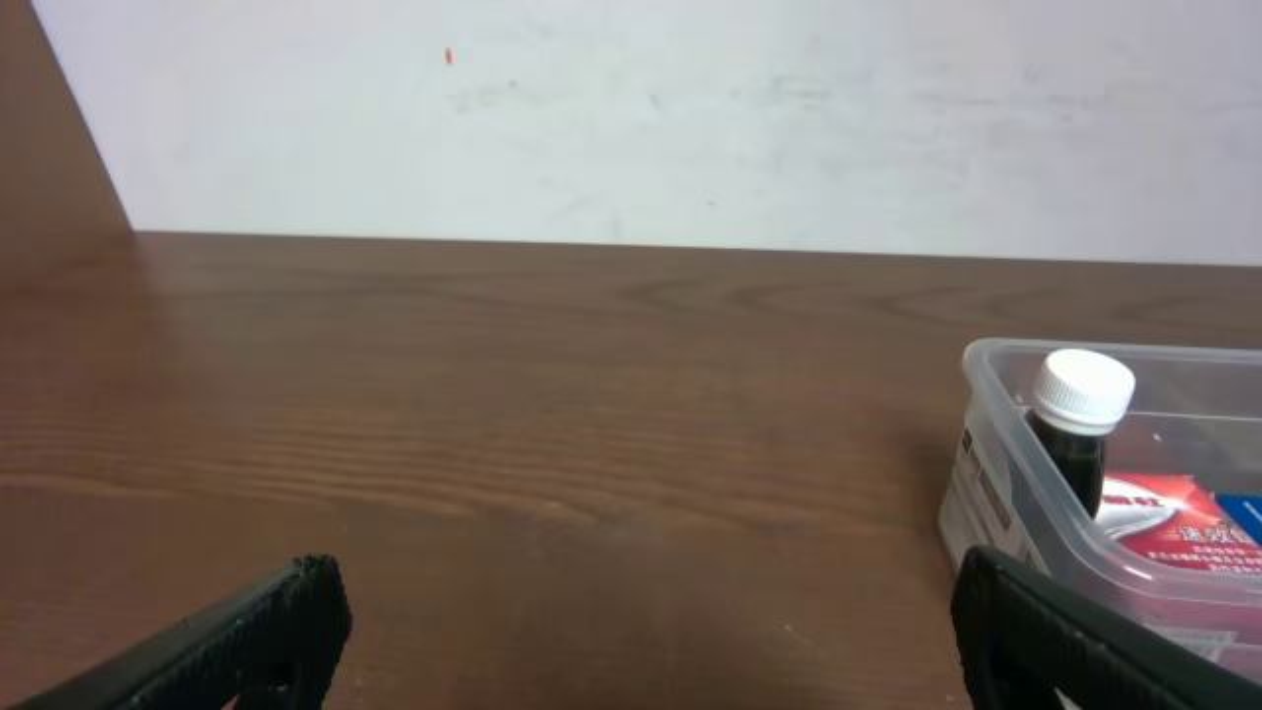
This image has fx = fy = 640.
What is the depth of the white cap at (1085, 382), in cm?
23.7
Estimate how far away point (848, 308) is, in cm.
51.4
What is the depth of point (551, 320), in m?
0.50
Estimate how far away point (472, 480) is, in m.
0.35
